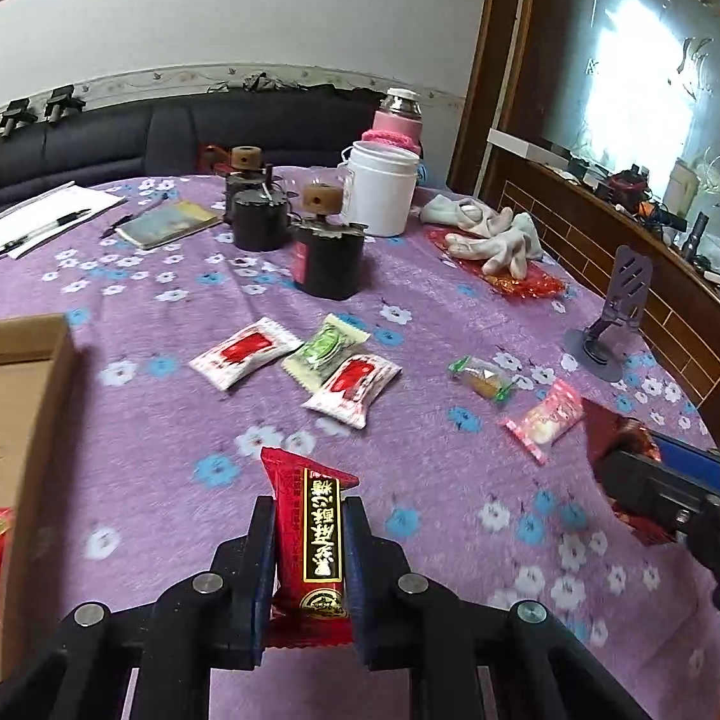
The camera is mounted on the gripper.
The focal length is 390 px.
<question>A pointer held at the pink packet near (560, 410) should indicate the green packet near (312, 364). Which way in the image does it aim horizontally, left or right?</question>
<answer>left</answer>
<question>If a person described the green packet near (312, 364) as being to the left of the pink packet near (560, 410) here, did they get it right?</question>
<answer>yes</answer>
